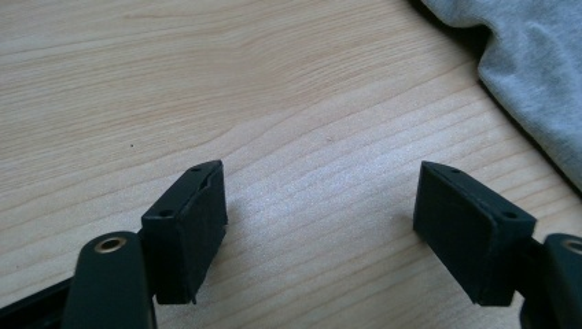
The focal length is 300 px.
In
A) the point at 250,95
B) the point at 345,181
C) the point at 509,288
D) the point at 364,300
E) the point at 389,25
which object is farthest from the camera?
the point at 389,25

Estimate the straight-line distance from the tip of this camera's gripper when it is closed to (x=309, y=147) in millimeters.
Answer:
17

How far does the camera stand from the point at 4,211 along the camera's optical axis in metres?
0.109

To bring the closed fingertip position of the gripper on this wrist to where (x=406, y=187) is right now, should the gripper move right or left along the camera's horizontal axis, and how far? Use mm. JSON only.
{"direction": "right", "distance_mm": 34}

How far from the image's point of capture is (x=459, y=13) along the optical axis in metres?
0.141

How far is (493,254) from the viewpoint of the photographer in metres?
0.062

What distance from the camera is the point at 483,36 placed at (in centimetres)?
15.3

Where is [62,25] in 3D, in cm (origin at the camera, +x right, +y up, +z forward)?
(-12.5, 7.7, 16.2)

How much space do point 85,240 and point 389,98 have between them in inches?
5.23

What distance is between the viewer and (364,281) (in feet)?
0.315

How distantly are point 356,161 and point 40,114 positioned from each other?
13.9 cm

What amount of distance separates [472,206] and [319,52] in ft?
0.357

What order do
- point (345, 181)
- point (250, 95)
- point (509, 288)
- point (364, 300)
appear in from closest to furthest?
point (509, 288), point (364, 300), point (345, 181), point (250, 95)

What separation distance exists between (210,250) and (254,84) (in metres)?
0.085

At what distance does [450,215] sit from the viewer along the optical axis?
2.93 inches

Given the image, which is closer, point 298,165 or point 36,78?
point 298,165

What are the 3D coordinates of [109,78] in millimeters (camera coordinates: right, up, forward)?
(-87, 41, 142)

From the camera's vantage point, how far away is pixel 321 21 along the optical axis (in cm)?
16.2

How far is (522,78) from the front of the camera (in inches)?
5.07

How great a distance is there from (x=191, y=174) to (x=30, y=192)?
0.259ft

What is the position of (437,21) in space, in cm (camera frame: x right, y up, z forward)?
(7.9, 7.8, 16.1)

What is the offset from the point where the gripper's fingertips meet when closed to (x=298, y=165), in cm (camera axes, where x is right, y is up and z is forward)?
(-0.7, 0.7, 0.4)

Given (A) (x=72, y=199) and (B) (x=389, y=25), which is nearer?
(A) (x=72, y=199)

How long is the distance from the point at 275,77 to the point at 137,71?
6.7cm

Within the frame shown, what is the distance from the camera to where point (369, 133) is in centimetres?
12.5

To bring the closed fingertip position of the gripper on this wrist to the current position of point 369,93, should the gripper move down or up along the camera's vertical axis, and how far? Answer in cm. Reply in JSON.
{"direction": "up", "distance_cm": 4.0}
